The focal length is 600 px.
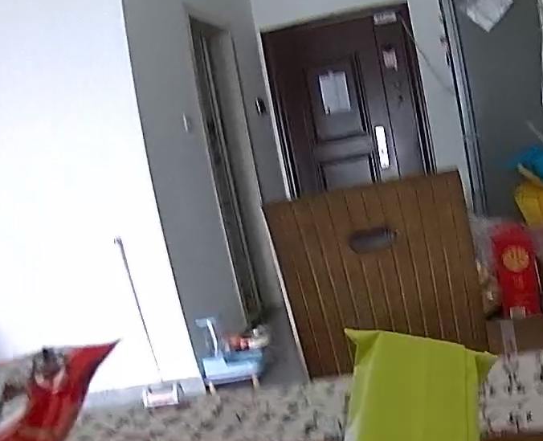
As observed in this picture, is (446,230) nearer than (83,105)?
Yes

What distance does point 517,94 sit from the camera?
8.844ft

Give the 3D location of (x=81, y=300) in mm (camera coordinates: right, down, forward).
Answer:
(-967, 351, 2920)

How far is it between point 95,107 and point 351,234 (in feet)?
6.576

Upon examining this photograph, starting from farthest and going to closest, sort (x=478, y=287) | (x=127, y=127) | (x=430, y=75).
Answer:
(x=430, y=75), (x=127, y=127), (x=478, y=287)

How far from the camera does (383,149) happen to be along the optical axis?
4575 mm

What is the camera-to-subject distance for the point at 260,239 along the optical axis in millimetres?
3963

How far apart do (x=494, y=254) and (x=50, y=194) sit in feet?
6.976

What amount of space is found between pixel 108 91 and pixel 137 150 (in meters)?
0.333

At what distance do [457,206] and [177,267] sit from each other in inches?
75.74

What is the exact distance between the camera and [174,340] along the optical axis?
9.285 feet

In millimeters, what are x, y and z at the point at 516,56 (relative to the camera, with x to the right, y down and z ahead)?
(1119, -849, 2670)

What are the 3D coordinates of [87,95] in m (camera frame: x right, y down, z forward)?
(-0.888, -0.631, 2.763)

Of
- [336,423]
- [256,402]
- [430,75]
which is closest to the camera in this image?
[336,423]

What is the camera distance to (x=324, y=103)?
4.646 metres

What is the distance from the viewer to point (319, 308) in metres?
1.104

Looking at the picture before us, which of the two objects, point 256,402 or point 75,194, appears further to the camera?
point 75,194

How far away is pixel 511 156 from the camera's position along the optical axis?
107.62 inches

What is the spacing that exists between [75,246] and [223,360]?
942mm

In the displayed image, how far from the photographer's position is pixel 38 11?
2.774 m

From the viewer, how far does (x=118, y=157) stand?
276.9cm

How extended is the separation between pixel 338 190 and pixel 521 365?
66.8cm
